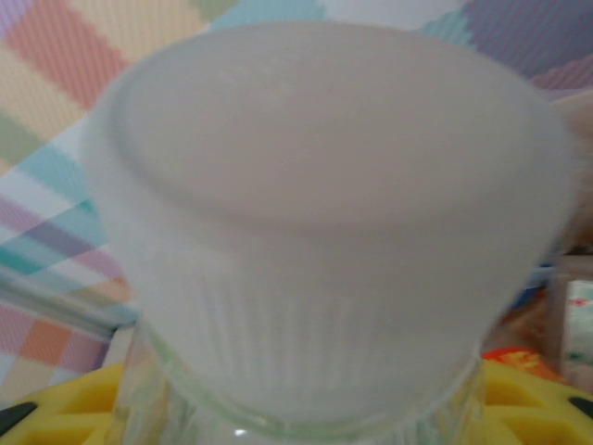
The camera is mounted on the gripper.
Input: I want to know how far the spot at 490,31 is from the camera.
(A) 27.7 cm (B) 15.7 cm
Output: A
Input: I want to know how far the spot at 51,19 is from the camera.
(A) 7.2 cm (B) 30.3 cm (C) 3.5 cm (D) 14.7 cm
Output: B
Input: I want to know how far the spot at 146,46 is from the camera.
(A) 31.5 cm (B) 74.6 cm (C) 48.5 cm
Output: A
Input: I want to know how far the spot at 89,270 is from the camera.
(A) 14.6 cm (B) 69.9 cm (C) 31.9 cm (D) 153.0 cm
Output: B
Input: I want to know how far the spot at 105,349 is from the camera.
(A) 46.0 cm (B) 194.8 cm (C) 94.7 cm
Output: C
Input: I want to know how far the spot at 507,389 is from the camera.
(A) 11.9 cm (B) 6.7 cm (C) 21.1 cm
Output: B
